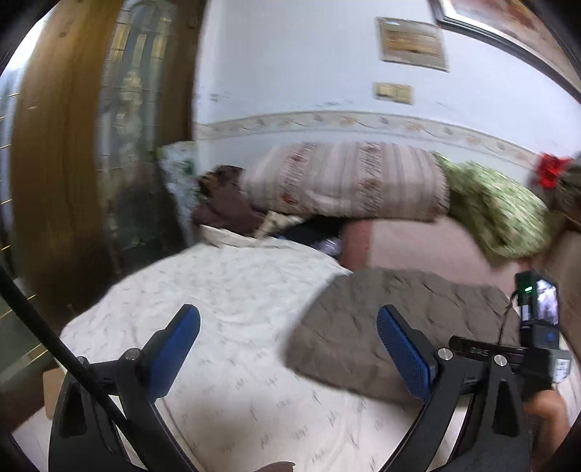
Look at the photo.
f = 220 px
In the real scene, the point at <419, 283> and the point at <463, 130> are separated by 0.80 meters, point to point.
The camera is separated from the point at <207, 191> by 0.96 meters.
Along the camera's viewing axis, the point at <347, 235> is 0.77 meters out.
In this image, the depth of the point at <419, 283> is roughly 0.42 meters.
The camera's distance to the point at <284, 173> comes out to 0.79 meters.
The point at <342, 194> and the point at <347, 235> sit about 0.15 meters from each other.
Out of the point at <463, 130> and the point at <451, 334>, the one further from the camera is the point at <463, 130>.
